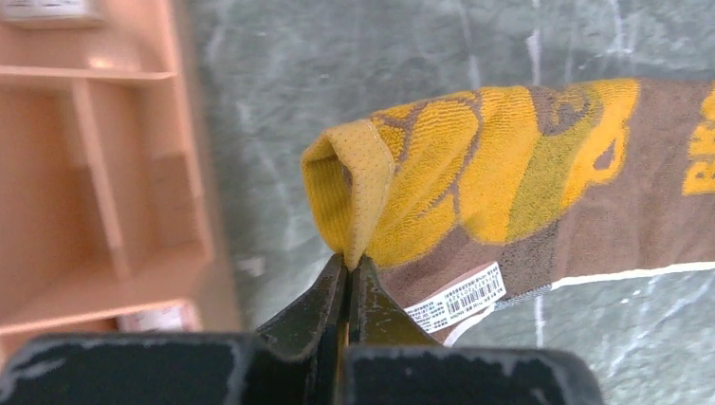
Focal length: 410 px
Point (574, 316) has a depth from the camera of 0.279m.
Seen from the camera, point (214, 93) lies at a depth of 0.213m.
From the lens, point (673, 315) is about 0.295m away.
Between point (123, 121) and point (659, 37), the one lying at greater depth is point (659, 37).
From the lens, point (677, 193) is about 0.264m away.
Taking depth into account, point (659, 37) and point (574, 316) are 0.190m apart.
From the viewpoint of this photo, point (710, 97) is 0.255m away.
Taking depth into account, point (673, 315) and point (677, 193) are 0.100m apart.
